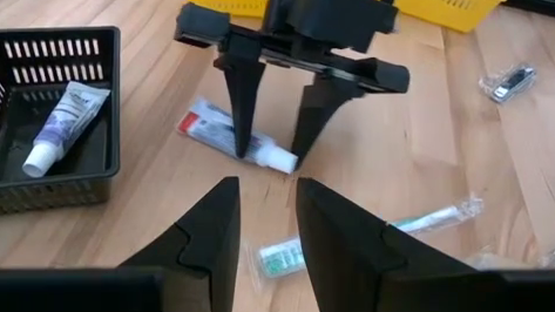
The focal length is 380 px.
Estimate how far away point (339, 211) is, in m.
0.081
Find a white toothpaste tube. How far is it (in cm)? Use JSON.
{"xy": [82, 100], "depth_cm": 31.1}
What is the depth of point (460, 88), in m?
0.406
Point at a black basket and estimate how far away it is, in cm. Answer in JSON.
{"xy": [19, 63], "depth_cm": 31.9}
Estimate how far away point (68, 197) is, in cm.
24.3
